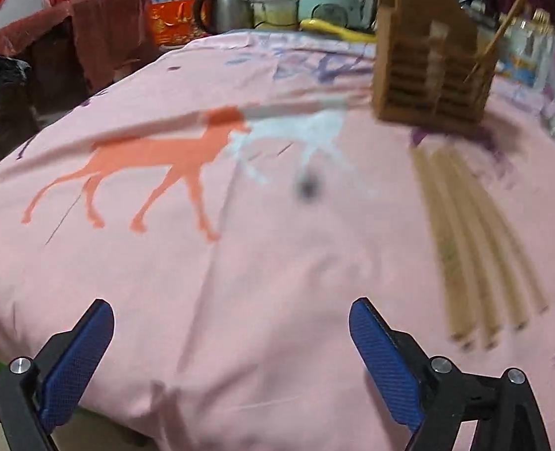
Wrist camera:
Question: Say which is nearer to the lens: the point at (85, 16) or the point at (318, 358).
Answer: the point at (318, 358)

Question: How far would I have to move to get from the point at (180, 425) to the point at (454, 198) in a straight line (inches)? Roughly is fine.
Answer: 10 inches

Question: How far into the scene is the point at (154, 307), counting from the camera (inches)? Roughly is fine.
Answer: 6 inches

